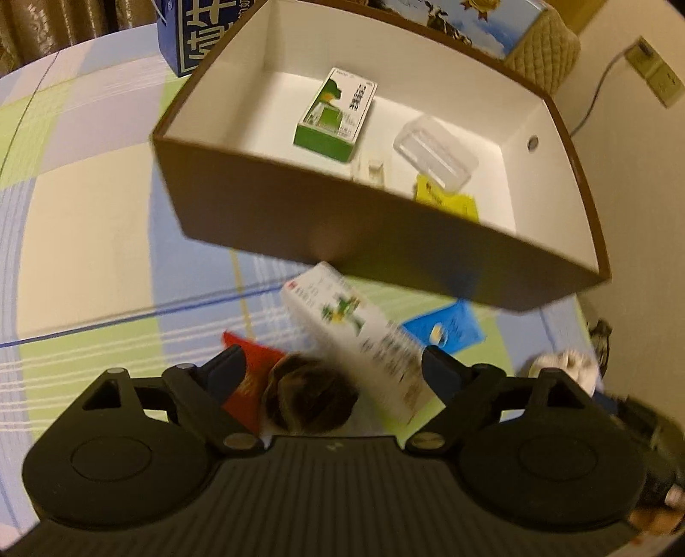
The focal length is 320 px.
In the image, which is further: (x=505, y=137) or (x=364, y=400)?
(x=505, y=137)

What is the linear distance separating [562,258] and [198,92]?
0.26 metres

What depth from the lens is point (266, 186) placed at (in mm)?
159

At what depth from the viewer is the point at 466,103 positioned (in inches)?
13.09

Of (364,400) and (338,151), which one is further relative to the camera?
(338,151)

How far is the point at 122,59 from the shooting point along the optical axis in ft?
0.94

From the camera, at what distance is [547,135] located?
287mm

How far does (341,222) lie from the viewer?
184 mm

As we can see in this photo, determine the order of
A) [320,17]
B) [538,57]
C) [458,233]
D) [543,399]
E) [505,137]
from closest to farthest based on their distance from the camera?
1. [543,399]
2. [458,233]
3. [320,17]
4. [505,137]
5. [538,57]

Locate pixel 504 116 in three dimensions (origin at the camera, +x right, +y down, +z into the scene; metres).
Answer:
(0.219, -0.199, 0.333)

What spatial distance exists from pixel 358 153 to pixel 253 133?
0.11m

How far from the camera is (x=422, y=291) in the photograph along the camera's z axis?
0.891 feet

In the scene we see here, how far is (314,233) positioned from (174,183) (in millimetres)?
92

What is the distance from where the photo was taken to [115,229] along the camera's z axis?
0.734ft

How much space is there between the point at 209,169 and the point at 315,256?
4.17 inches

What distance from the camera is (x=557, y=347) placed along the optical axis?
0.29 meters

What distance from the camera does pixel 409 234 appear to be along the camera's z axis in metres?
0.18

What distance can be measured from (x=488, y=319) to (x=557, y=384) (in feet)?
0.73

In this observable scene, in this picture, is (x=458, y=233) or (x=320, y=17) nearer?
(x=458, y=233)

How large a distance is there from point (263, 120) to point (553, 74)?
2.504ft

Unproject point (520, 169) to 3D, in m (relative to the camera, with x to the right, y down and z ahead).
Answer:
(0.233, -0.128, 0.338)

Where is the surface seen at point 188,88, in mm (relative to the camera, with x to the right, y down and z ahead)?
(-88, -110, 154)

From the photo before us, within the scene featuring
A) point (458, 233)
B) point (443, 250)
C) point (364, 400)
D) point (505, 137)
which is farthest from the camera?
point (505, 137)
